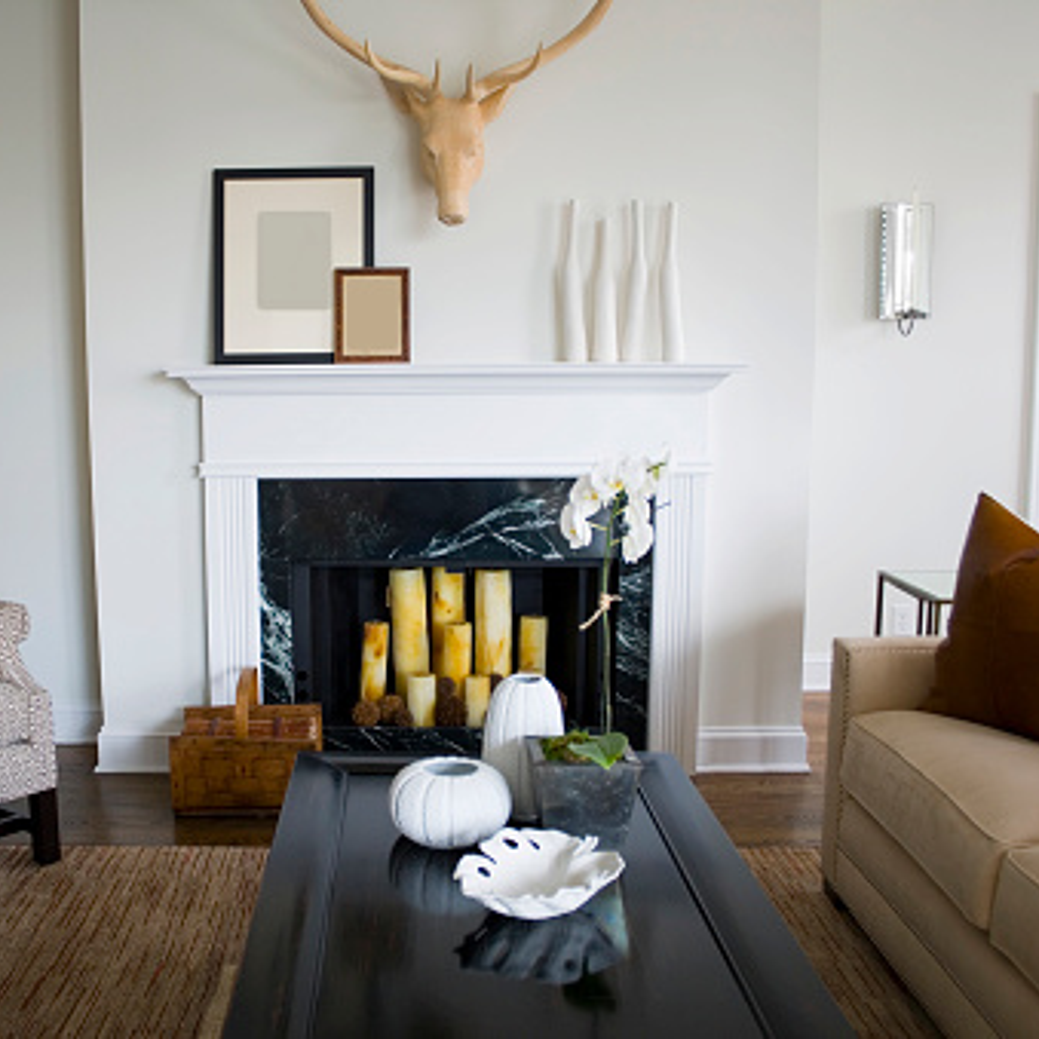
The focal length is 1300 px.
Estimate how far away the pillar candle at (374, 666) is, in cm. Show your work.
Edge pixels: (376, 620), (372, 702)
Real size ≈ 24.0 cm
Size in pixels = √((376 − 372)² + (702 − 620)²) = 82 px
Depth = focal length × real size / size in pixels = 1300 × 24.0 / 82 = 380.5 cm
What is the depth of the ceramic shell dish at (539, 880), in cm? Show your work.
Edge pixels: (453, 873), (621, 873)
Real size ≈ 25.7 cm
Size in pixels = 621 − 453 = 168 px
Depth = focal length × real size / size in pixels = 1300 × 25.7 / 168 = 198.9 cm
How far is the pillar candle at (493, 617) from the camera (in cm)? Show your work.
Edge pixels: (493, 569), (493, 677)
Real size ≈ 31.7 cm
Size in pixels = 677 − 569 = 108 px
Depth = focal length × real size / size in pixels = 1300 × 31.7 / 108 = 381.6 cm
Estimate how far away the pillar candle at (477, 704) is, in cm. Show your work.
Edge pixels: (478, 674), (476, 729)
Real size ≈ 15.9 cm
Size in pixels = √((478 − 476)² + (729 − 674)²) = 55 px
Depth = focal length × real size / size in pixels = 1300 × 15.9 / 55 = 375.8 cm
